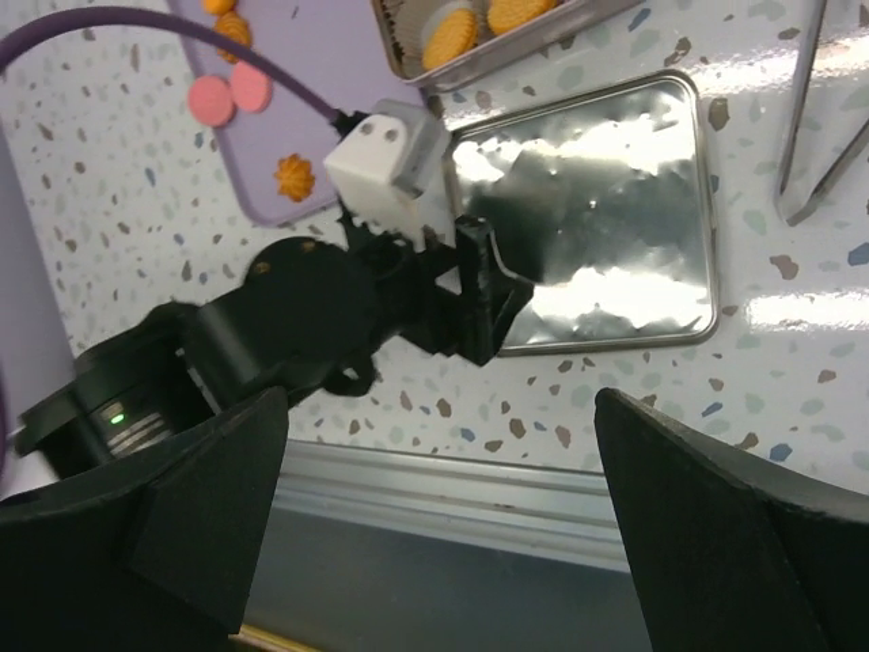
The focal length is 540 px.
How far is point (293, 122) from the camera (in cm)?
47.8
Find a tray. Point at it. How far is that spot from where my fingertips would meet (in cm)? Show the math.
Where the fingertips would meet: at (440, 398), depth ≈ 14.9 cm
Tray: at (589, 184), depth ≈ 38.6 cm
Forward = object depth − fingertip depth = 38.6 − 14.9 = 23.7 cm
Right of the fingertips ≈ 10.6 cm
Down from the fingertips ≈ -12.7 cm
Distance = √(forward² + right² + down²) = √(23.7² + 10.6² + (-12.7)²) = 28.9 cm
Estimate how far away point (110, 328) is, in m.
0.688
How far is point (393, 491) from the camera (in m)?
0.547
